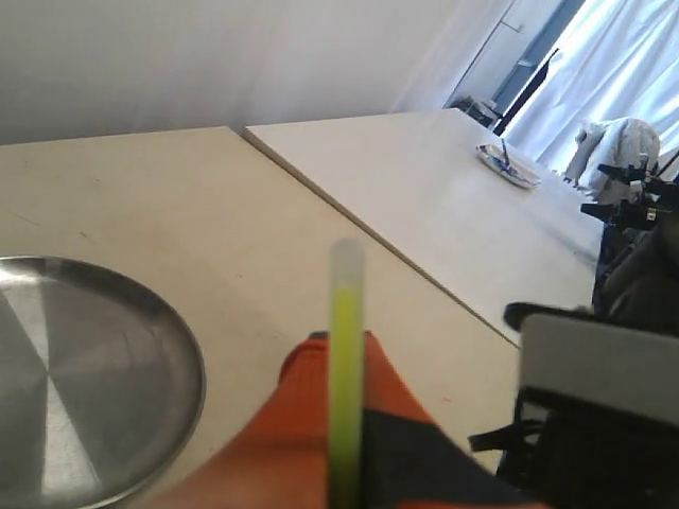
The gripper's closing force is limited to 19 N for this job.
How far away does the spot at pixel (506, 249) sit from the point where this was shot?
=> It's about 1100 mm away.
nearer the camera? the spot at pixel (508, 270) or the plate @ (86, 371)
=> Should be the plate @ (86, 371).
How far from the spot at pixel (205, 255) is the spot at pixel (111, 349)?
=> Approximately 183 mm.
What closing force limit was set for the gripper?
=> The gripper's closing force is limited to 19 N.
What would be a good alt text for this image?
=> Robot-side view of a light tabletop with a shiny round metal dish and a blurred orange and black shape in the foreground.
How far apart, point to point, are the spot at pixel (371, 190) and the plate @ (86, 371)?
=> I'd say 662 mm.
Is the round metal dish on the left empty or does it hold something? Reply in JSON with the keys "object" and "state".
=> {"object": "round metal dish", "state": "empty"}
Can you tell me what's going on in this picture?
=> A close-up view over a pale tabletop shows a round metal dish on the left, blurry orange and black parts with a yellow-green strip in front, and a white table with a dish on it further back.
